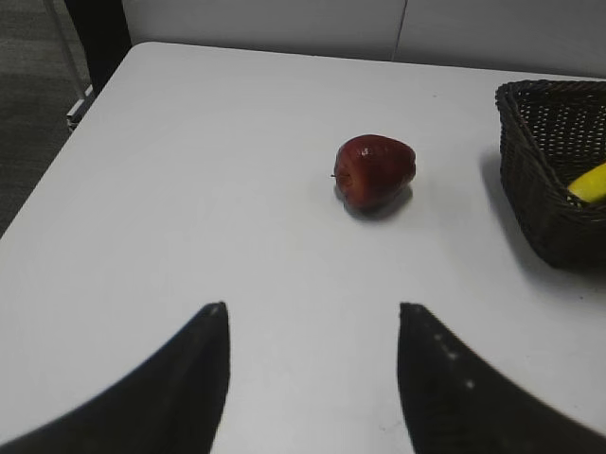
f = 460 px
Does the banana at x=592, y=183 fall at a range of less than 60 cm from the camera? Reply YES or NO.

YES.

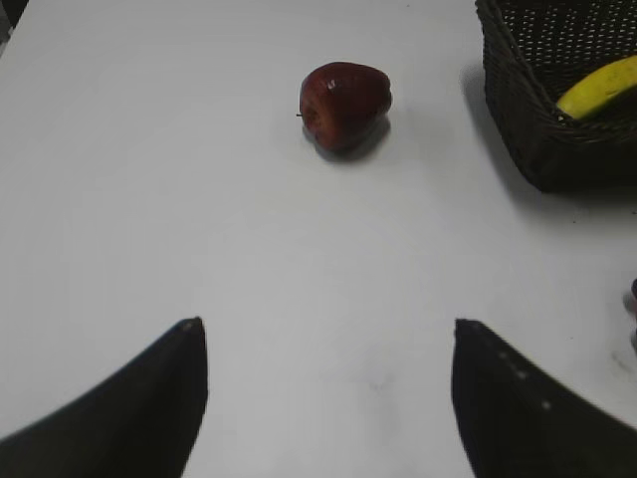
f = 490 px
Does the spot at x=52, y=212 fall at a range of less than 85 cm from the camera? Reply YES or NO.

YES.

